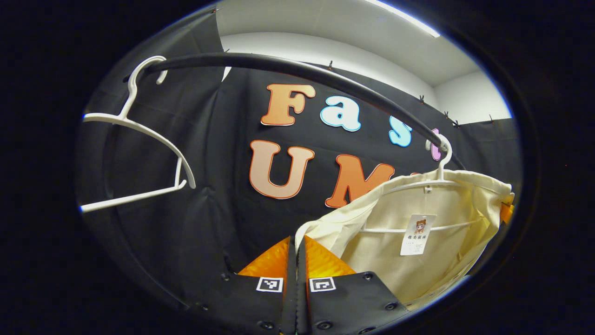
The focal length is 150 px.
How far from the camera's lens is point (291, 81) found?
0.790m

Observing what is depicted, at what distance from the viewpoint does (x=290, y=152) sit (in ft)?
2.445

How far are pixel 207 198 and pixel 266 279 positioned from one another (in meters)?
0.777

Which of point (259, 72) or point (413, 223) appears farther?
point (259, 72)

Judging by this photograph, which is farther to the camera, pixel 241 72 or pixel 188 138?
pixel 241 72

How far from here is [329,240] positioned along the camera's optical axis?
0.154 metres

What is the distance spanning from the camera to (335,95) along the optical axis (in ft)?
2.536

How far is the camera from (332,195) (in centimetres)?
72.8

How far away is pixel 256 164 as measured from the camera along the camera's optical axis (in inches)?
29.47

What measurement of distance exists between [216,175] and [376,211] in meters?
0.768

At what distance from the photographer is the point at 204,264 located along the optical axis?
0.562 meters

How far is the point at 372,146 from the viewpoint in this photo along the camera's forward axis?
0.731m

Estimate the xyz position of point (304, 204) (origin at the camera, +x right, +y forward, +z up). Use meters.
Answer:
(0.040, 0.735, -0.208)

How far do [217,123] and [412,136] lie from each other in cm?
112.3

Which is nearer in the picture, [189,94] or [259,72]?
[189,94]

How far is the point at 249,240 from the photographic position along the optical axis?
75.3 centimetres

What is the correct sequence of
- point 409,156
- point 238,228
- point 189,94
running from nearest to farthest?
1. point 189,94
2. point 409,156
3. point 238,228

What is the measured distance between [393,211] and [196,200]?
78.6 centimetres

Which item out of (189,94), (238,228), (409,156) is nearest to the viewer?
(189,94)

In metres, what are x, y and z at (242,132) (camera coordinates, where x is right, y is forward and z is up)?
(-0.302, 0.767, 0.225)

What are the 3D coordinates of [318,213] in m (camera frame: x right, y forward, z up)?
(0.112, 0.728, -0.262)

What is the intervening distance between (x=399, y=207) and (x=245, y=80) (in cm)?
106.6

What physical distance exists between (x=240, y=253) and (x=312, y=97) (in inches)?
47.40
